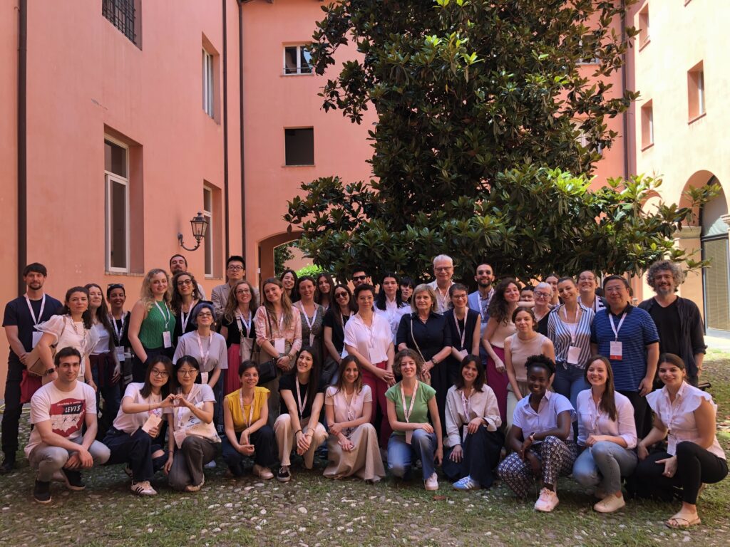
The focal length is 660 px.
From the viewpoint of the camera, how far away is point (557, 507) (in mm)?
4695

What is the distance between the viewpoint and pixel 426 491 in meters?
5.12

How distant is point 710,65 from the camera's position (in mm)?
14914

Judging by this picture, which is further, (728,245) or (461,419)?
(728,245)

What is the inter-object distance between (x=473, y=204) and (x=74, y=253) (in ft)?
17.9

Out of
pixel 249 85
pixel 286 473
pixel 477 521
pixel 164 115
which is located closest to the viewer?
pixel 477 521

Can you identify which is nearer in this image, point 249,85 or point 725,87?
point 725,87

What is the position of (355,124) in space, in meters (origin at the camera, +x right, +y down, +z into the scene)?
(-0.26, -3.98, 17.52)

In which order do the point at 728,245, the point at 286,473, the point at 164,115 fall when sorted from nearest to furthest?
the point at 286,473, the point at 164,115, the point at 728,245

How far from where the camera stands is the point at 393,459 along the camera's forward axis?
17.4 feet

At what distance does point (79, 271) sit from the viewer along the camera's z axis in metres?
9.09

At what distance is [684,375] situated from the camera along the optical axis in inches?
183

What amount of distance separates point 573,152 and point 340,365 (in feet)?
14.3

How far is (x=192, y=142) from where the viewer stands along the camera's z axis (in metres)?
13.7

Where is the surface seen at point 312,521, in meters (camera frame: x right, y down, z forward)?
(-0.36, 1.69, 4.46)

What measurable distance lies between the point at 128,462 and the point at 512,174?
15.2 ft

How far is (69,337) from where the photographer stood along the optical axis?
18.0ft

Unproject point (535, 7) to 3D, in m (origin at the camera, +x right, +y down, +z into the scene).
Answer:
(2.07, -3.23, 7.99)

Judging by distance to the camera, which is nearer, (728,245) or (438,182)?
(438,182)

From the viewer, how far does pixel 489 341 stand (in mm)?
6078

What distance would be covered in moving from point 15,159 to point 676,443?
7.62 metres

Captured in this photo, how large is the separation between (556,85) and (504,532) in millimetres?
5326

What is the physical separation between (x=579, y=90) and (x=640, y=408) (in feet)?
16.0
